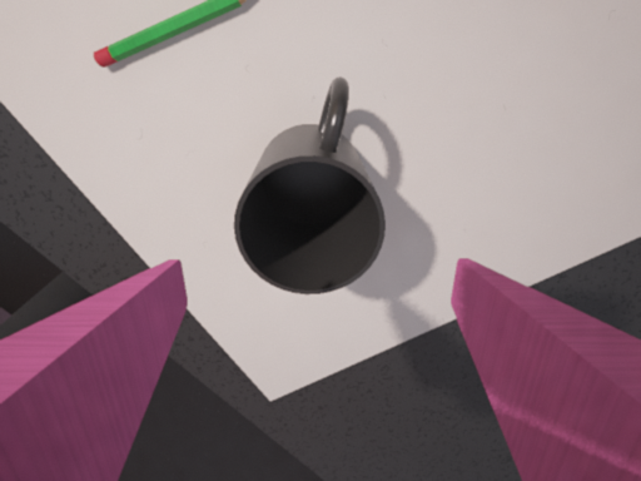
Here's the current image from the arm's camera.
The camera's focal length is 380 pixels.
[request] Find the distance between the mug at (311,207) and the camera. Answer in cm.
[reply] Somewhere near 30.7 centimetres.
[request] What's the z-distance of the pencil at (164,30) from the camera (cm)?
[reply] I'd say 24.6 centimetres.
[request] Estimate how far the mug at (311,207) lies from the pencil at (164,30) in the physical scene. Answer in cm.
[reply] Close to 15.7 centimetres.
[request] Looking at this photo, what's the depth of the point at (458,118) (cm)?
[reply] About 28.3 centimetres.
[request] From where this photo was taken, how far away is the point at (406,152) (cm)?
[reply] That's 29.3 centimetres.
[request] Tell me the distance between the camera and the point at (98,107). Answer in cm.
[reply] The point at (98,107) sits about 27.4 centimetres away.
